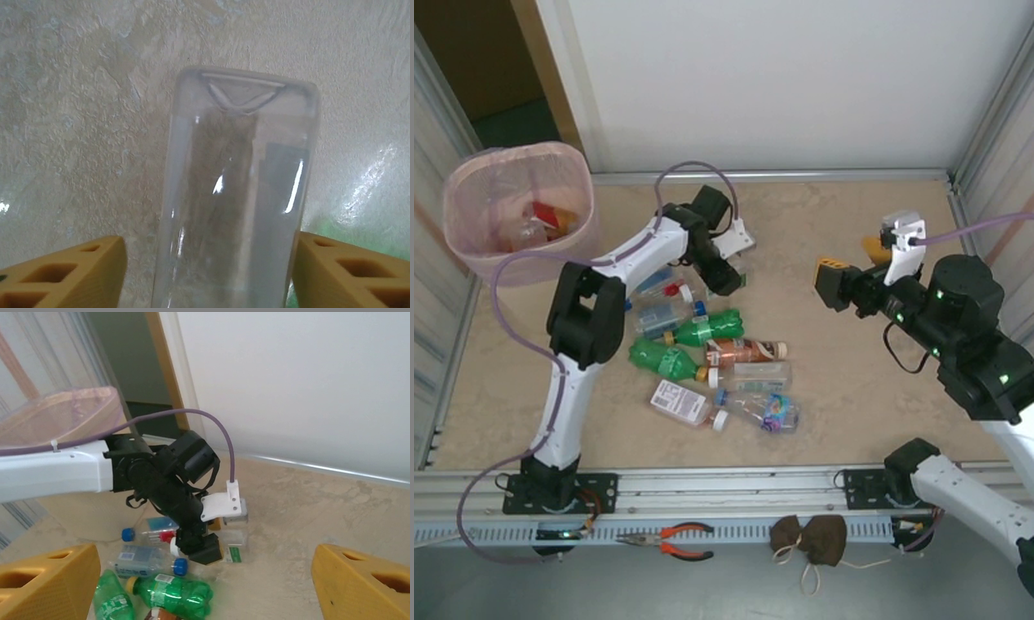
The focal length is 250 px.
The camera is separated from pixel 143,189 by 0.131 m.
The estimated depth of pixel 321,168 from the camera is 0.130 m.
The photo places pixel 382,152 at a depth of 0.130 m.
Pixel 321,168 and pixel 143,189 are 0.094 m apart.
Pixel 116,58 appears at a camera distance of 0.126 m.
